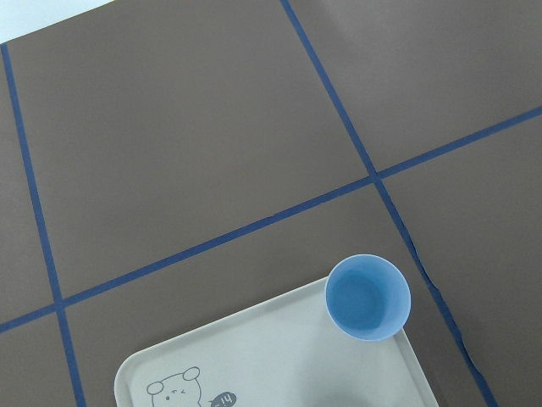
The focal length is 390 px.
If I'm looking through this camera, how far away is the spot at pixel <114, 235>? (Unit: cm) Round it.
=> 48 cm
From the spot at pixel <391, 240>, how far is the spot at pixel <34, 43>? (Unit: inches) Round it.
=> 22 in
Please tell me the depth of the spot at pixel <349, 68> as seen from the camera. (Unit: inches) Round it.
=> 20 in
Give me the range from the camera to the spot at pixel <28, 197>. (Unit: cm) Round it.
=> 50 cm
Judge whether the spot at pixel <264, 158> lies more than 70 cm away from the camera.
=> no
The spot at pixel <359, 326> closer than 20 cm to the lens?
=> no
